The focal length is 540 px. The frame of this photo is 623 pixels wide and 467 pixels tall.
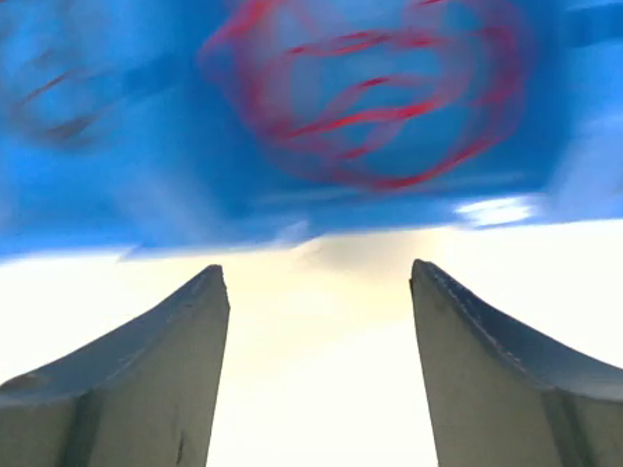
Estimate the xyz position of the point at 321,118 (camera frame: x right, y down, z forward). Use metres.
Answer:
(0.005, -0.059, 0.276)

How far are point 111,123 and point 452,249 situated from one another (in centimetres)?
19.5

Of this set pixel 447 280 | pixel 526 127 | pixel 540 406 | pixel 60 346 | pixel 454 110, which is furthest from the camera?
pixel 60 346

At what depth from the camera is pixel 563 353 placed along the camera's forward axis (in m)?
0.085

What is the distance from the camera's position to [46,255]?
258 mm

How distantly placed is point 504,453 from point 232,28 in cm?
25.0

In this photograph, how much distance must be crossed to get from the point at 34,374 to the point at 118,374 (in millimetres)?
13

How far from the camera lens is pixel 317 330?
294 mm

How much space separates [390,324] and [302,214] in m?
0.089

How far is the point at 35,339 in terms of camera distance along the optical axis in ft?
1.060

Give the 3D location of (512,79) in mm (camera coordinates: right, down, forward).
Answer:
(95, -73, 252)

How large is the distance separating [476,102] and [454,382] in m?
0.189

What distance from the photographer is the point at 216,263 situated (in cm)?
29.9

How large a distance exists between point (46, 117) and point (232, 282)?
139 mm

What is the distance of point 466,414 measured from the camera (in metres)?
0.098

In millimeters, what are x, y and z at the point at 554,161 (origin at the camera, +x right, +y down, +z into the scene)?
(95, -28, 209)

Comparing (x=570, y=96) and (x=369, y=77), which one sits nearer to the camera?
(x=570, y=96)

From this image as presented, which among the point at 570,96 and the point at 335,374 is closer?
the point at 570,96

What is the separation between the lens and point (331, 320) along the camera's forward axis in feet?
0.957

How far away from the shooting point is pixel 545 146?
0.721 ft

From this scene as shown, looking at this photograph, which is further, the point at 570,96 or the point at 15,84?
the point at 15,84

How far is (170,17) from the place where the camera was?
210 millimetres

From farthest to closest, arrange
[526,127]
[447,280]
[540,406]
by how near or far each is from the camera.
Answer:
1. [526,127]
2. [447,280]
3. [540,406]
